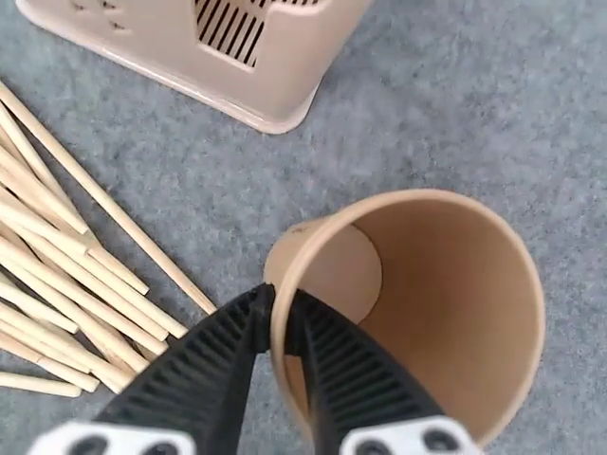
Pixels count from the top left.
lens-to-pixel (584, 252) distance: 25 cm
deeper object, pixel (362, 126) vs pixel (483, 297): pixel (362, 126)
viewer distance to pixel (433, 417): 8 cm
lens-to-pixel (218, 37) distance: 17 cm
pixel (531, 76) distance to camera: 25 cm
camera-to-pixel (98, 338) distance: 19 cm
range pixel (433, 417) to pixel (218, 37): 16 cm
